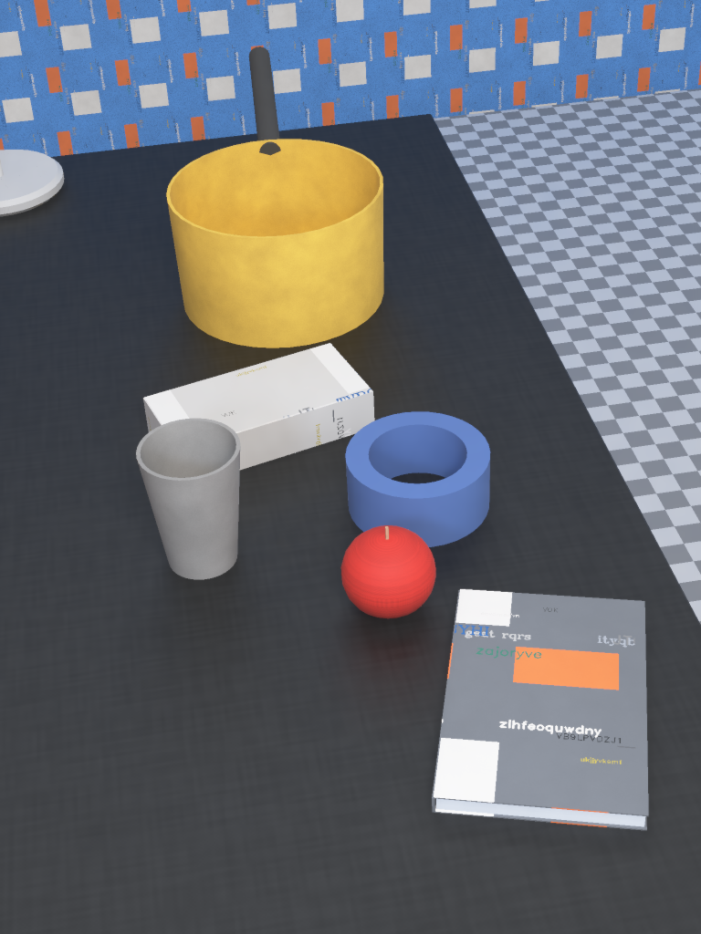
From where this photo was taken, how far away is the book at (x=546, y=710)?
=> 0.97 m.
The box at (x=275, y=403) is how far from point (x=309, y=503)?
=> 0.10 m.
Please give distance of point (x=227, y=207) from the cup at (x=197, y=501).
=> 0.50 m.
How far does the box at (x=275, y=403) lie from the point of view of this shot?
=> 1.22 m.
